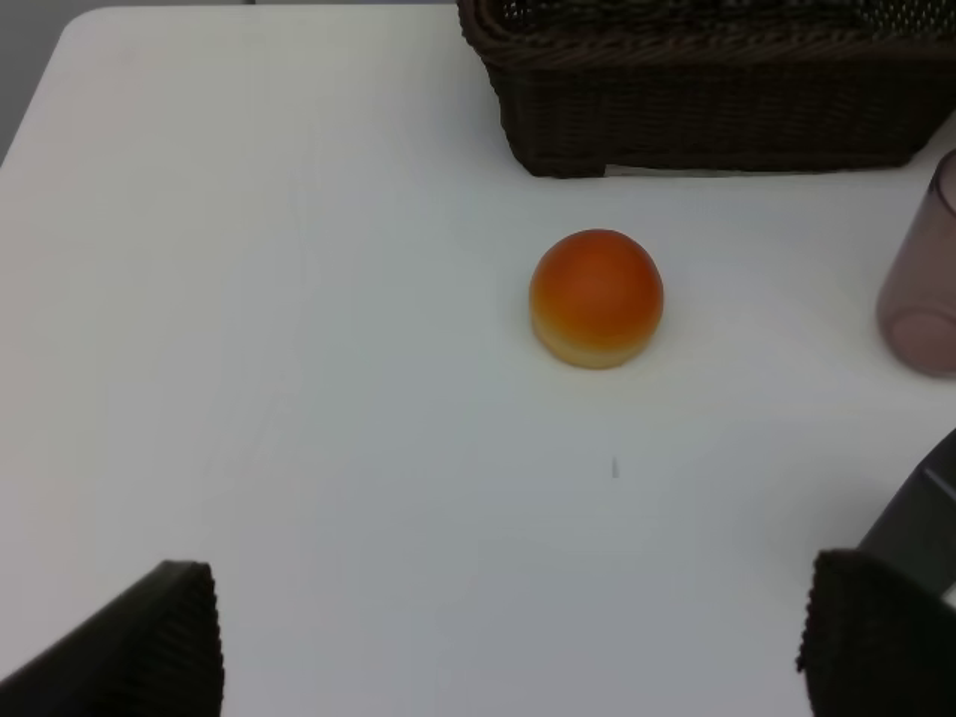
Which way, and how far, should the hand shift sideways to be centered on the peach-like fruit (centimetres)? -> 5.0 cm to the right
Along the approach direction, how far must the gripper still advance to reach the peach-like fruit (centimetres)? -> 30.0 cm
